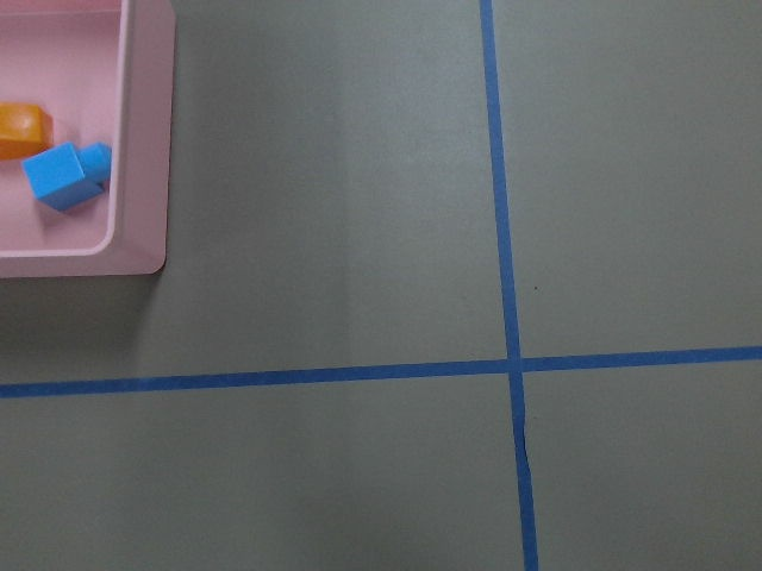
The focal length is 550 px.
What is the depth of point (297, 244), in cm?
41.6
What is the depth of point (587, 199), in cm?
42.1
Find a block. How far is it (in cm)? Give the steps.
Location: (64, 175)
Edges: (61, 146), (84, 201)
Size in pixels = sqrt((84 - 61)**2 + (201 - 146)**2) = 60 px
Physical size ~ 4.1 cm
Depth = focal length * physical size / size in pixels = 550 * 4.1 / 60 = 37.6 cm
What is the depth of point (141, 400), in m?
0.40
